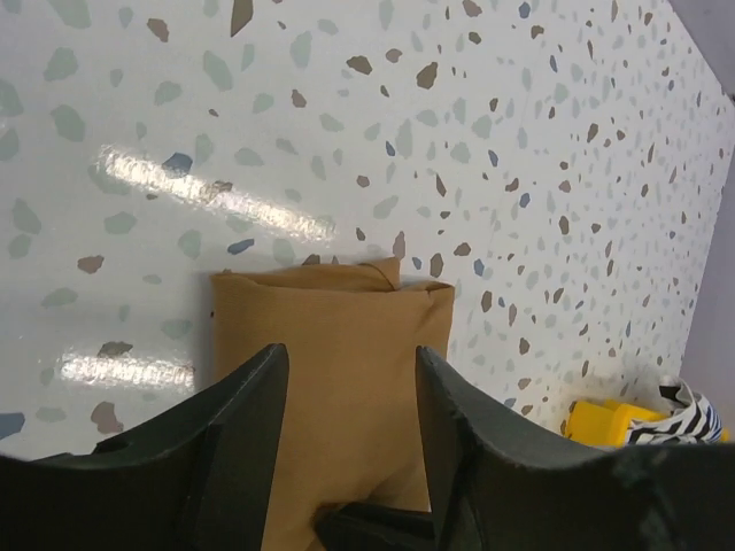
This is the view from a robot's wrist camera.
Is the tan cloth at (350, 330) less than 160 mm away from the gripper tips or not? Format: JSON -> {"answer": true}
